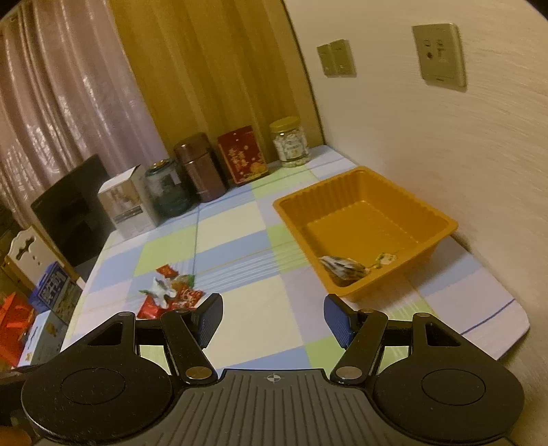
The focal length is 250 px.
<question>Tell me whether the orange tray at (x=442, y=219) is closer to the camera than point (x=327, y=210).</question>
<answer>Yes.</answer>
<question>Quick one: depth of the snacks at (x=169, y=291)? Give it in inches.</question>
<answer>That's 18 in.</answer>
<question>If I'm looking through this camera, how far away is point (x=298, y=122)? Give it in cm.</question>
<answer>Somewhere near 70 cm.</answer>
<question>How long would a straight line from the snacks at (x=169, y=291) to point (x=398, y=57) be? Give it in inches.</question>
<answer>Roughly 23 in in a straight line.</answer>
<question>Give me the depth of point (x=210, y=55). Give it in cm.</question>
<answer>About 61 cm from the camera.</answer>
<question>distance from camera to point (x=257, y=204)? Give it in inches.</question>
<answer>Roughly 26 in from the viewpoint.</answer>
